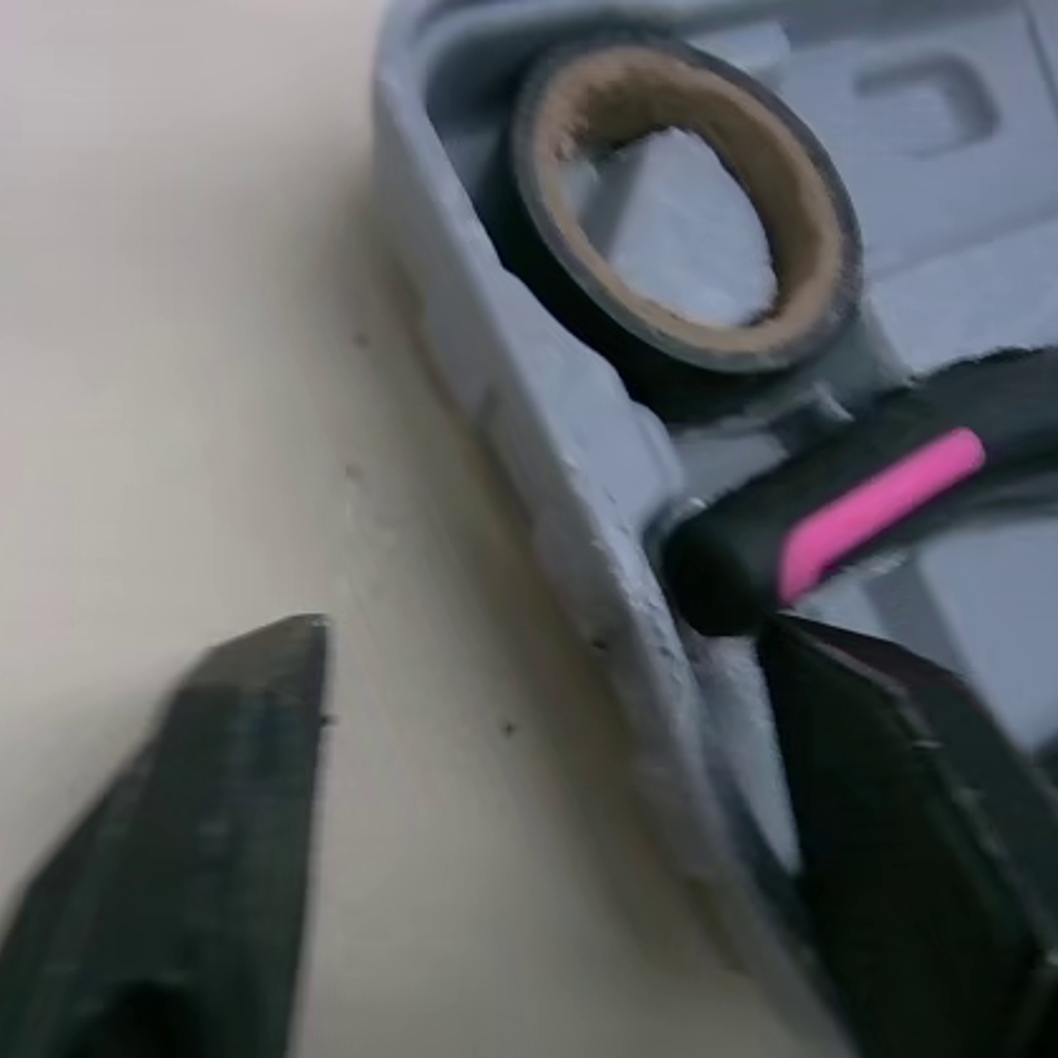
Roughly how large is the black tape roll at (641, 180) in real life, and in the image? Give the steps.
Real size ≈ 4.2 cm
Edges: (532, 68), (813, 358)
Size in the image = √((813 − 532)² + (358 − 68)²) = 404 px
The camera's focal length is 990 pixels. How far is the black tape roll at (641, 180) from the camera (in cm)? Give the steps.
Distance = focal length × real size / size in the image = 990 × 4.2 / 404 = 10.3 cm
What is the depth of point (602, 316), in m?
0.10
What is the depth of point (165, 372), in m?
0.10
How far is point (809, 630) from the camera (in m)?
0.10
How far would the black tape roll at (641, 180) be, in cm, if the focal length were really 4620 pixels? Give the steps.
Distance = focal length × real size / size in the image = 4620 × 4.2 / 404 = 48.0 cm
